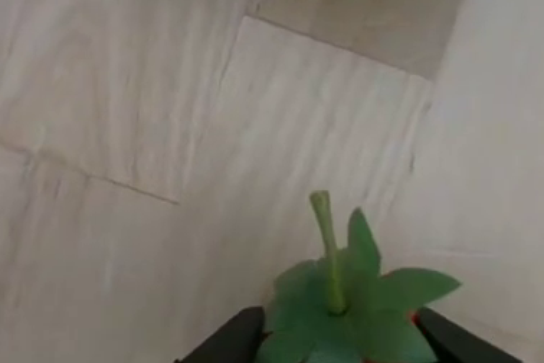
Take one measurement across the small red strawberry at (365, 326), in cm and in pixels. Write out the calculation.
Physical size: about 3.4 cm
Endpoints: (273, 289), (435, 355)
Apparent size = sqrt((435 - 273)^2 + (355 - 289)^2) = 175 px
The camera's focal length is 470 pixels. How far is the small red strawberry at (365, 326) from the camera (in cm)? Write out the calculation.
Depth = focal length * physical size / apparent size = 470 * 3.4 / 175 = 9.1 cm
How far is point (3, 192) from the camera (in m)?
0.104
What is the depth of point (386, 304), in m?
0.086
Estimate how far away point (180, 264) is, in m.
0.108
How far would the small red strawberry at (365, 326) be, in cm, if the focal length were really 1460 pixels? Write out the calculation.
Depth = focal length * physical size / apparent size = 1460 * 3.4 / 175 = 28.4 cm
